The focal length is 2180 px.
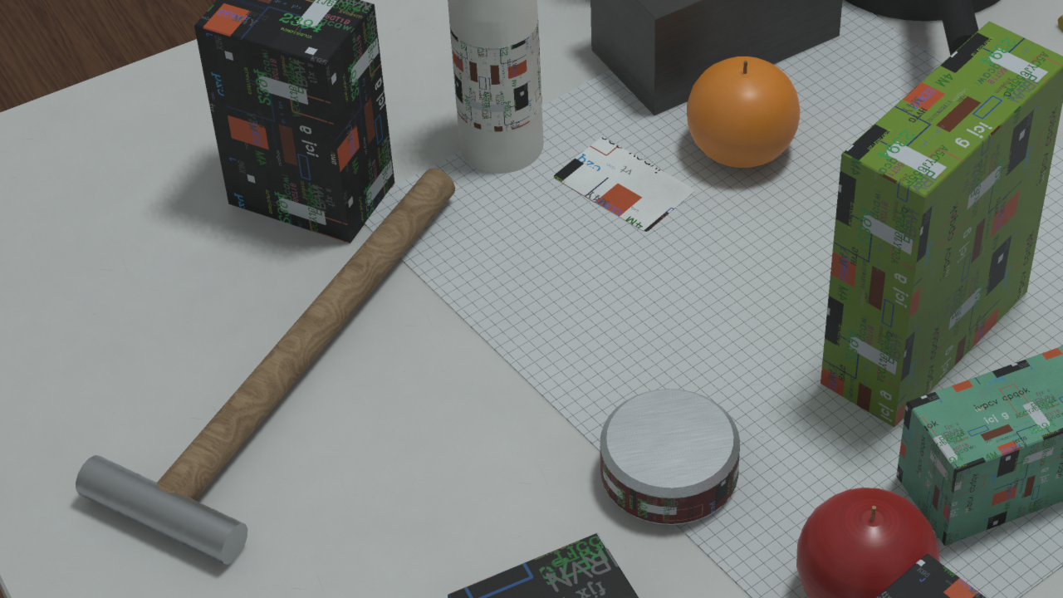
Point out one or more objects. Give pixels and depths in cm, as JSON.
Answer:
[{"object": "box", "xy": [299, 110], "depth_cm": 141.9}]

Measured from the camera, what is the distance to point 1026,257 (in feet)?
4.605

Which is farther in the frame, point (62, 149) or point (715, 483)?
point (62, 149)

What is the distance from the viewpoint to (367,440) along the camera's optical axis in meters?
1.375

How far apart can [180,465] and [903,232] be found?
45.8cm

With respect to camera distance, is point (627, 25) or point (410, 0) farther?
point (410, 0)

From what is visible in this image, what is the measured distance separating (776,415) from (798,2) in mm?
351

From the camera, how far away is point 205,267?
1.484m

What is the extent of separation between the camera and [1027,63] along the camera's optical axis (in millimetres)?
1290

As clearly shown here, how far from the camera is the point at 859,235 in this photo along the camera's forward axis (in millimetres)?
1276

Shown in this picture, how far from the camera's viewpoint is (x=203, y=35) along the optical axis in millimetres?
1410

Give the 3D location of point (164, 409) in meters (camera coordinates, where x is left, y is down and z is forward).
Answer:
(0.236, 0.071, 1.399)

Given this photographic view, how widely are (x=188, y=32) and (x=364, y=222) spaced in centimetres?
153.3

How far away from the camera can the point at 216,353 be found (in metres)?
1.430

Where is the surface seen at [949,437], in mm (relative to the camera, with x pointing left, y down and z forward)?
(-243, 80, 1266)

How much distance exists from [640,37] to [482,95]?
130 mm

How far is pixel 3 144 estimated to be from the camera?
1577 millimetres
